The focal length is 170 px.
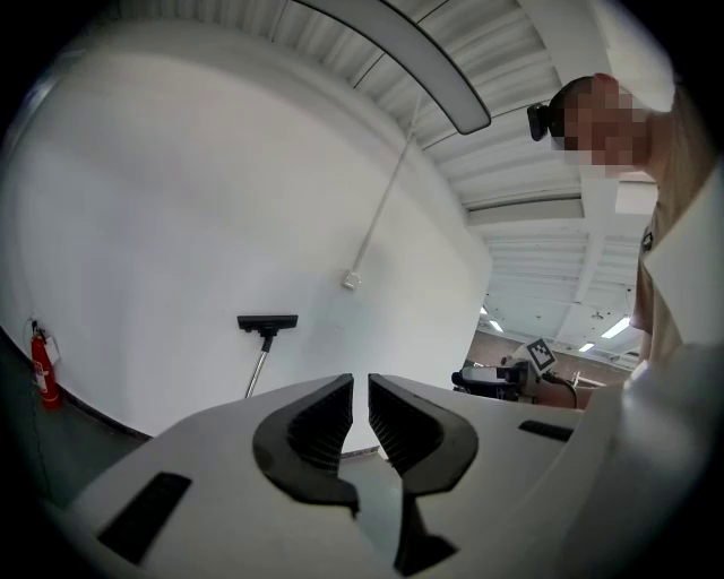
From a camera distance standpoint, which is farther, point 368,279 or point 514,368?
point 368,279

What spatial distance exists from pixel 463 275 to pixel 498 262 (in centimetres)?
116.4

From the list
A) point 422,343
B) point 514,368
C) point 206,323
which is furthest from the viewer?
point 422,343

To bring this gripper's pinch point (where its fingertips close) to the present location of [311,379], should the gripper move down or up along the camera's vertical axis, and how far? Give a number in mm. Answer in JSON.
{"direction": "down", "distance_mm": 439}

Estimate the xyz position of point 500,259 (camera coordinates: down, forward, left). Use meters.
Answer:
(-0.457, 2.078, -2.017)

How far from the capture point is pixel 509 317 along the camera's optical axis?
12.080ft

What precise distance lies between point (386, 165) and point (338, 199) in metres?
0.48

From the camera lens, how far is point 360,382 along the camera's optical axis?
41.45 inches

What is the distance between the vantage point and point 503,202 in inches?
49.54

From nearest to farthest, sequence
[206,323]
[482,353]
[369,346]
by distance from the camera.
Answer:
[206,323], [369,346], [482,353]

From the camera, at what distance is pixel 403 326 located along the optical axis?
1.21 m

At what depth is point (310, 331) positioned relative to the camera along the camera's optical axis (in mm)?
849

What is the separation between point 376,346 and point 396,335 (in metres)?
0.18

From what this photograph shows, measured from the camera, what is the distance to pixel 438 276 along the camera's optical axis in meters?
1.39

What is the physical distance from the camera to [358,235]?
3.102ft

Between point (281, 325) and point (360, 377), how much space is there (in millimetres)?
635

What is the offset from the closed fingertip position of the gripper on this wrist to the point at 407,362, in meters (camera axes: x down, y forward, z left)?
(0.521, 1.176, -0.358)

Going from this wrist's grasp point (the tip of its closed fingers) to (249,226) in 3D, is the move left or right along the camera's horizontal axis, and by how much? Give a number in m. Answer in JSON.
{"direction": "left", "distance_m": 0.503}

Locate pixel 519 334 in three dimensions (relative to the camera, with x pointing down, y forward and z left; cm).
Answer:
(134.3, 410.1, -487.2)

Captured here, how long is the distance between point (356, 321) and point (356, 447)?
1.10m

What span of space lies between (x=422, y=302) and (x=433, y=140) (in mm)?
1334

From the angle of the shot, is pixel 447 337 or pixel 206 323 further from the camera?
pixel 447 337

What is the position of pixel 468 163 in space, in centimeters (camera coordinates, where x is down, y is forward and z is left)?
(-107.2, 110.1, -89.5)

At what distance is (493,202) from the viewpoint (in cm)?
133.0

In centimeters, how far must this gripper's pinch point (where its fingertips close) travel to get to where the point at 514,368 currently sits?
28.4

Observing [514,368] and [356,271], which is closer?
[514,368]

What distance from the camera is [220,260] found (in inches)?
23.55
